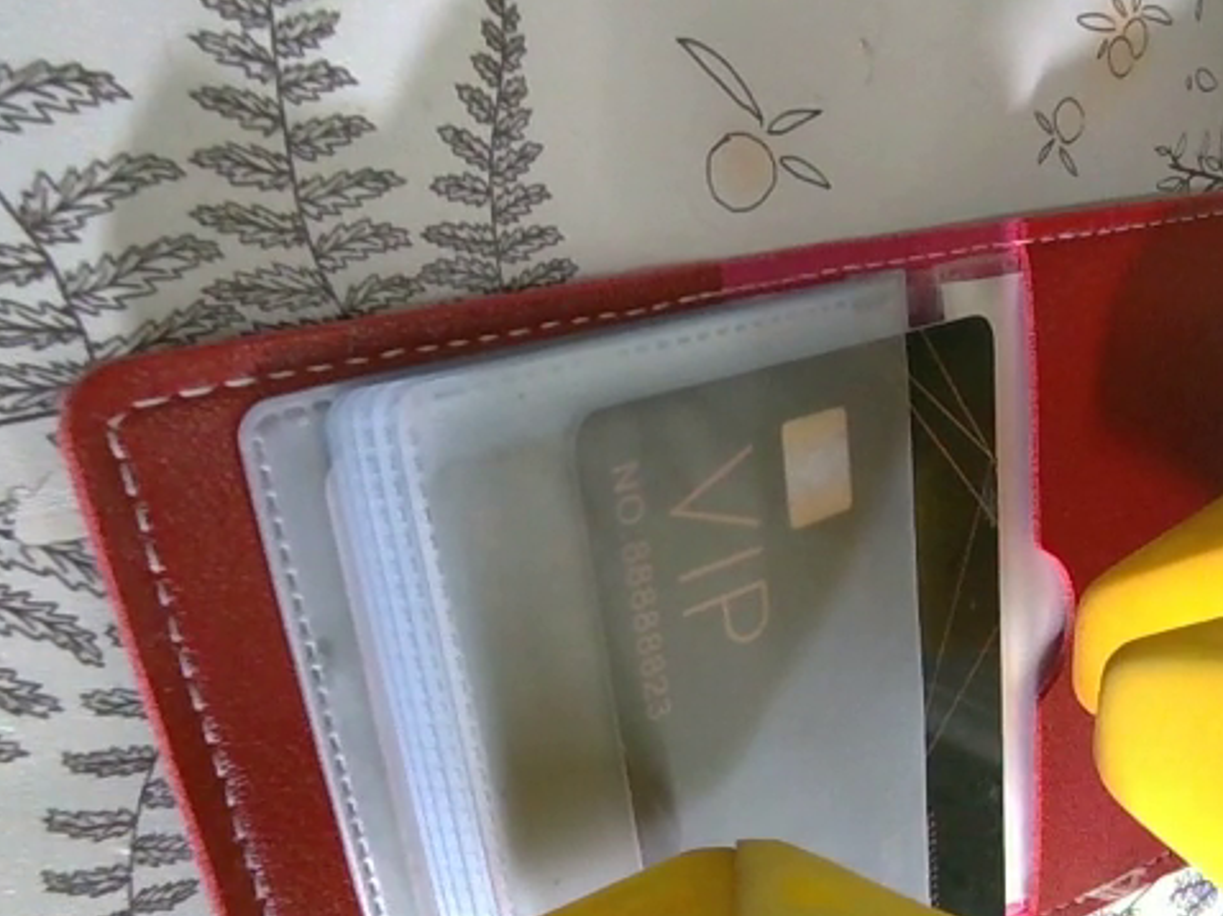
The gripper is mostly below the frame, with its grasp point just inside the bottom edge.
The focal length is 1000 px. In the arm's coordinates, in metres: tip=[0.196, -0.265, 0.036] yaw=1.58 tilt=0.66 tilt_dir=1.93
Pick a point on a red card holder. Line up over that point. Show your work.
Red card holder: pixel (1180, 305)
Spot straight below the gripper: (691, 858)
Offset right in the picture ≈ 0.084 m
Offset up in the picture ≈ 0.052 m
Picture right, in the arm's axes = (cos(yaw), sin(yaw)) = (cos(1.58), sin(1.58)) = (-0.009, 1.000)
Picture up, in the arm's axes = (-sin(yaw), cos(yaw)) = (-1.000, -0.009)
Move = offset right × picture right + offset up × picture up = 0.084 × (-0.009, 1.000) + 0.052 × (-1.000, -0.009) = (-0.053, 0.084) m
Target = tip + move = (0.196, -0.265) + (-0.053, 0.084) = (0.143, -0.181) m
Distance to move = √((-0.053)² + 0.084²) = 0.099 m
Lined up before moving (within 0.02 m)? 0.099 ≥ 0.02, so no
